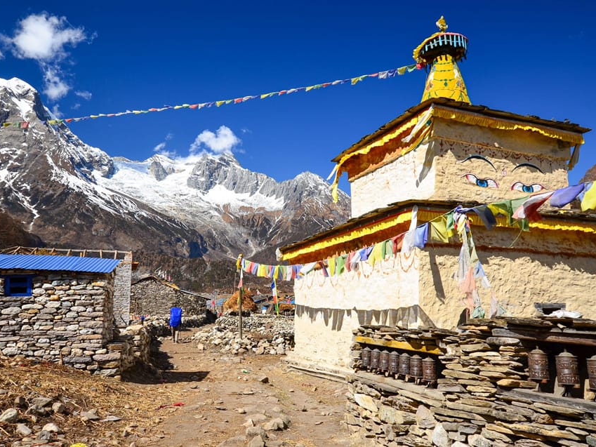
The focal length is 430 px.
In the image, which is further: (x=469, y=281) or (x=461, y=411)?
(x=469, y=281)

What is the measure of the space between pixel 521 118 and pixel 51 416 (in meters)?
12.7

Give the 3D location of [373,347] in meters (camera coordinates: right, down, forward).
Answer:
(1.39, 2.27, 7.95)

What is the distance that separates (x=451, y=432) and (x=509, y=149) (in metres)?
8.49

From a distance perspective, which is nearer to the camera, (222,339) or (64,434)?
(64,434)

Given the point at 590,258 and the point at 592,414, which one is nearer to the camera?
the point at 592,414

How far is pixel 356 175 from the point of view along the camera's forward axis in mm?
14003

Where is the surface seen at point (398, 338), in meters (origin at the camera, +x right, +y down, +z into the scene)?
(1.64, 1.89, 7.13)

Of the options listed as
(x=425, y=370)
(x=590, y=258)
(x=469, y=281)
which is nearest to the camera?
(x=425, y=370)

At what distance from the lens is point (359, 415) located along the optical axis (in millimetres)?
7798

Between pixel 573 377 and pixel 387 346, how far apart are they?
9.89ft

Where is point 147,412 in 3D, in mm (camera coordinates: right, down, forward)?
(-3324, 4155, 9396)

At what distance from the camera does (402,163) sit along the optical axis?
11982 millimetres

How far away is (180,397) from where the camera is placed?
438 inches

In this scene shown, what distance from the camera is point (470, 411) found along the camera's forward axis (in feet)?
18.4

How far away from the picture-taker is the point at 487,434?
537 centimetres

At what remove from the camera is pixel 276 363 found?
17.3 m

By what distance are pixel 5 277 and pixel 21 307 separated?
905 millimetres

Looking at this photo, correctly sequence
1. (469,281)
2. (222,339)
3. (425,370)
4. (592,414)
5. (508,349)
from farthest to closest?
(222,339) → (469,281) → (425,370) → (508,349) → (592,414)

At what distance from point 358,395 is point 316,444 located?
1.12 metres

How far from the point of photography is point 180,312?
94.4 feet

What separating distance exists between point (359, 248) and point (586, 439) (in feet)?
24.3

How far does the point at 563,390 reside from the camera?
4.99 metres
